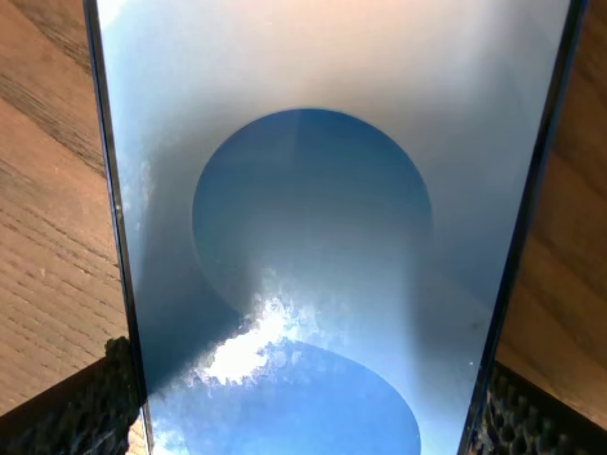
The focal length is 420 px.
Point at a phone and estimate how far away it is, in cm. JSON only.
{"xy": [326, 128], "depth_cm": 7.1}
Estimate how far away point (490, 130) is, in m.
0.069
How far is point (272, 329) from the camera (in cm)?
8.5
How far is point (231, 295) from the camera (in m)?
0.084
